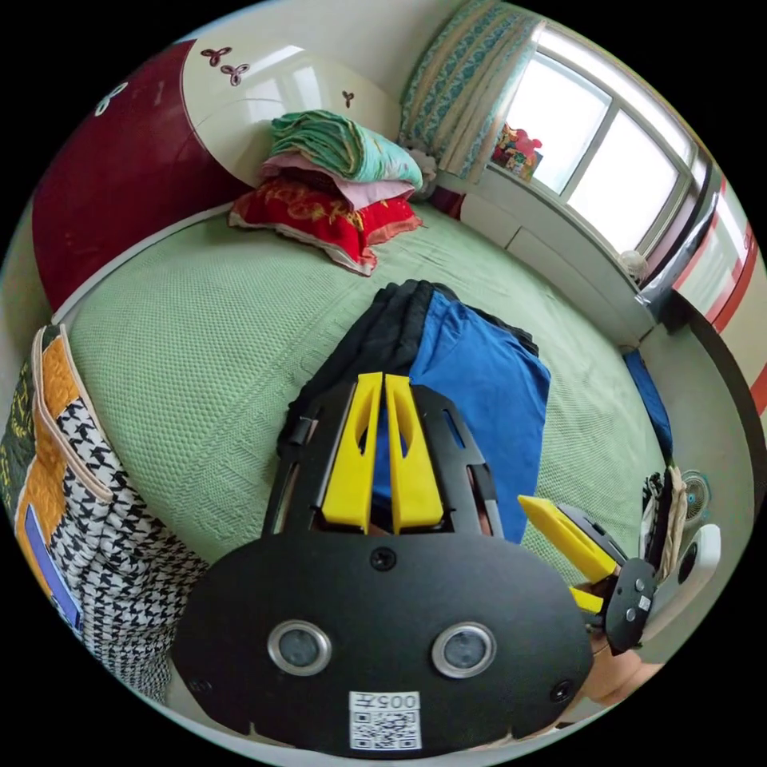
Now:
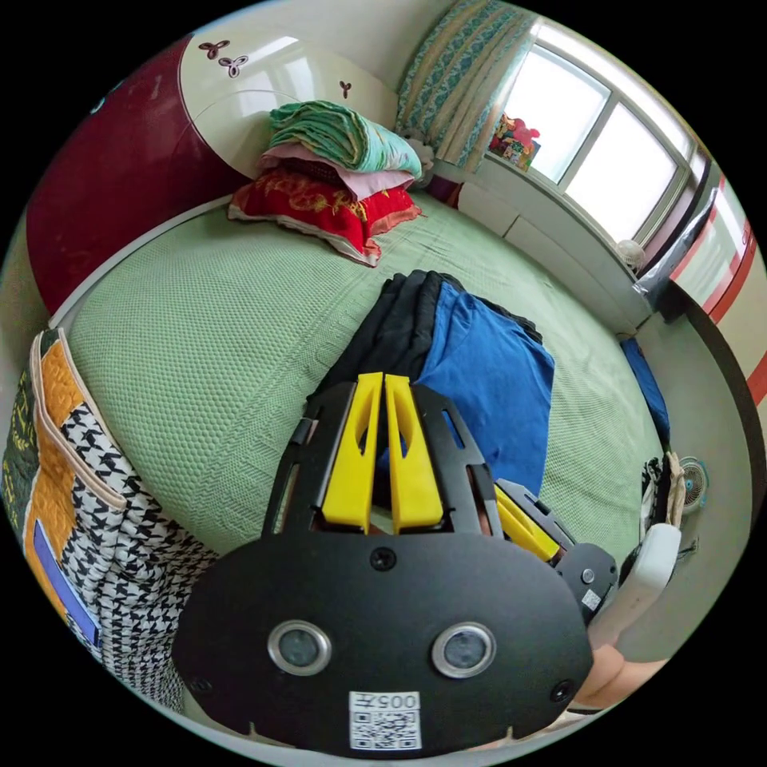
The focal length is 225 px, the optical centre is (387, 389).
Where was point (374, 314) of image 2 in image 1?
[361, 322]
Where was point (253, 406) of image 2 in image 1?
[235, 411]
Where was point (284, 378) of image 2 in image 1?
[267, 384]
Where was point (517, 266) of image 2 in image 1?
[518, 277]
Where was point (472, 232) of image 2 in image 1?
[473, 243]
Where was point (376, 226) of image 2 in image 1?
[374, 236]
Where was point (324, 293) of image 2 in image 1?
[315, 301]
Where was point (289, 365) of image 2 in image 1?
[274, 372]
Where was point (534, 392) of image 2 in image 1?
[527, 406]
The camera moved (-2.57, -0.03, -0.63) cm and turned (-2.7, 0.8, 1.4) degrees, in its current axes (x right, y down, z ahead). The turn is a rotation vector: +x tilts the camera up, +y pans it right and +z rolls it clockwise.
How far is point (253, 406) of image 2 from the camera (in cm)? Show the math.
Same point in image 1: (235, 411)
Lens distortion: too large to triangulate
Estimated depth ≈ 23.4 cm
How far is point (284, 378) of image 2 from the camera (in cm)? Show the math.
Same point in image 1: (267, 384)
Lens distortion: too large to triangulate
Estimated depth ≈ 26.9 cm
